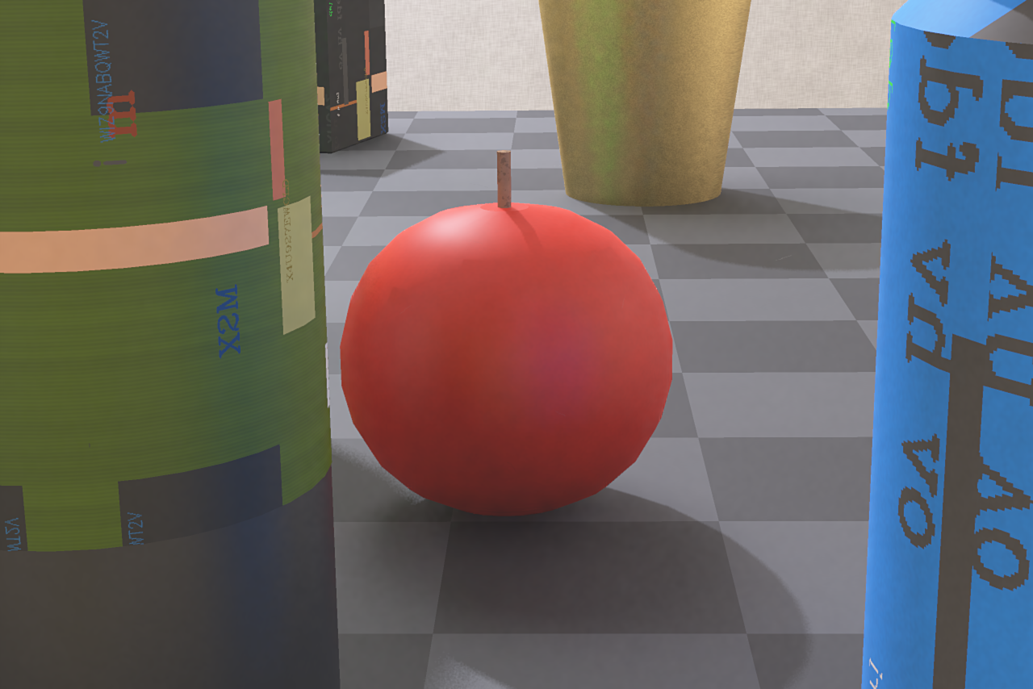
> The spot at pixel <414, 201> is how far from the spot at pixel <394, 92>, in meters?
roughly 2.460 metres
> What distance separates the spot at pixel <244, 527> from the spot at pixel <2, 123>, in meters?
approx 0.056 metres
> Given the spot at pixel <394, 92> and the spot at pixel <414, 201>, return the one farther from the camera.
The spot at pixel <394, 92> is deeper.
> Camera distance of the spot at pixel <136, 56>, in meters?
Close to 0.193 metres.
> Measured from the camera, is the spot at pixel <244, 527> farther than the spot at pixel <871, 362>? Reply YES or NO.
NO
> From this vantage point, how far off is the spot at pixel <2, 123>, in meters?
Looks like 0.192 metres.
